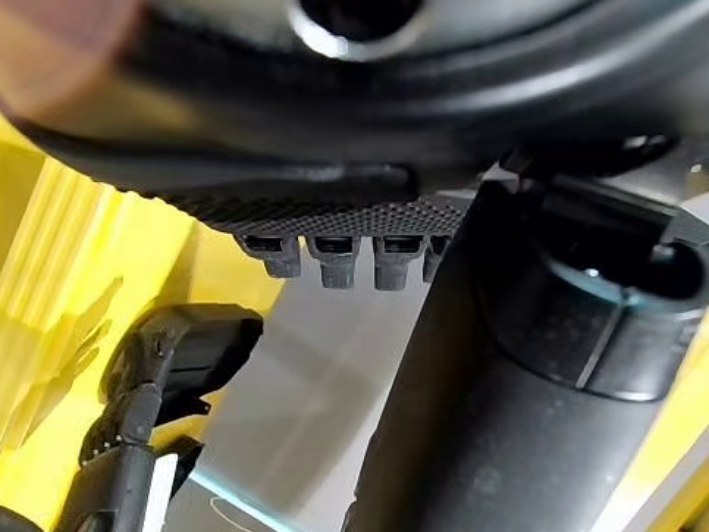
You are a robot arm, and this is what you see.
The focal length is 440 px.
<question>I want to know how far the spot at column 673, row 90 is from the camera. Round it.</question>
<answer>approximately 4 centimetres</answer>
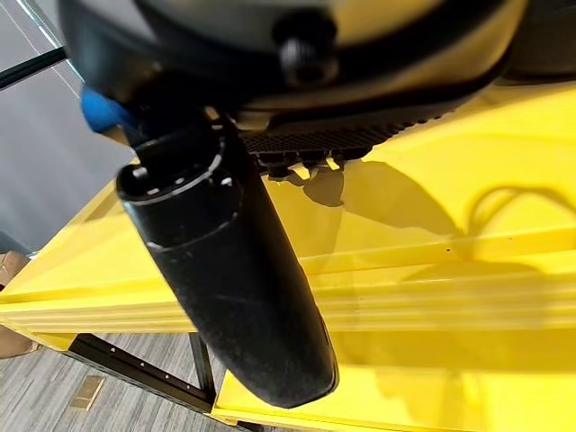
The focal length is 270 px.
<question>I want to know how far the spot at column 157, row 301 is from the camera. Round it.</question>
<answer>approximately 17 centimetres</answer>
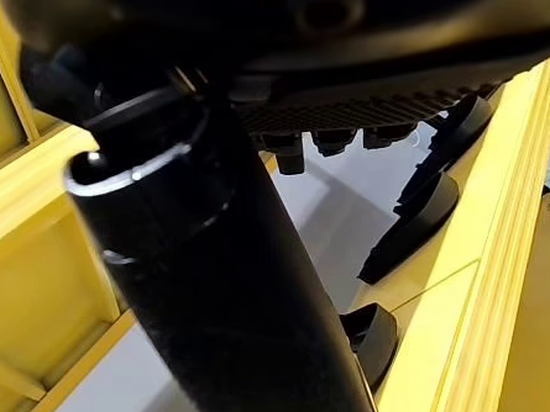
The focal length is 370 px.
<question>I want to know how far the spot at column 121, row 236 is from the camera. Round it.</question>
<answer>approximately 5 centimetres</answer>
